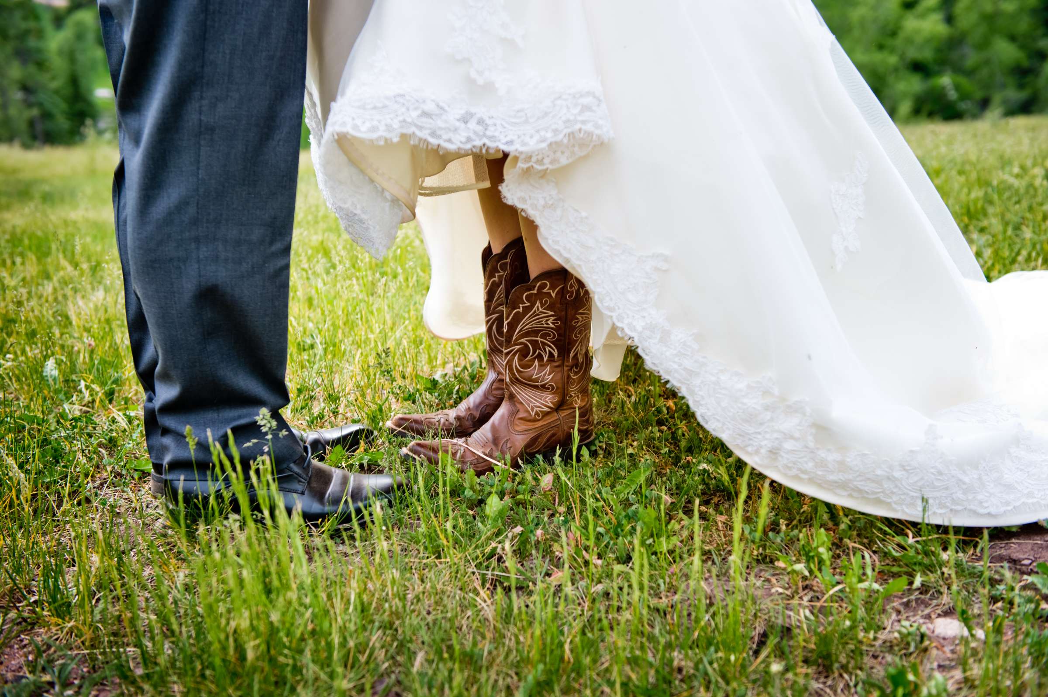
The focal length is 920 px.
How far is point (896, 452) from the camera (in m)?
0.94
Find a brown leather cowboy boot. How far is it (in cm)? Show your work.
Location: (535, 380)
Opposite edges: (484, 473), (580, 282)
Size in the image = sqrt((580 - 484)**2 + (473 - 282)**2) = 214 px
Actual size ~ 27.0 cm
Depth = focal length * actual size / size in the image = 920 * 27.0 / 214 = 116.1 cm
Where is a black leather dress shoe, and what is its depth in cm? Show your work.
Location: (294, 489)
Opposite edges: (150, 486), (401, 489)
Size in the image = sqrt((401 - 150)**2 + (489 - 486)**2) = 251 px
Actual size ~ 27.8 cm
Depth = focal length * actual size / size in the image = 920 * 27.8 / 251 = 101.9 cm
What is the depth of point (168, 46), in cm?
89.5
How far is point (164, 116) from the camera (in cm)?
89.5
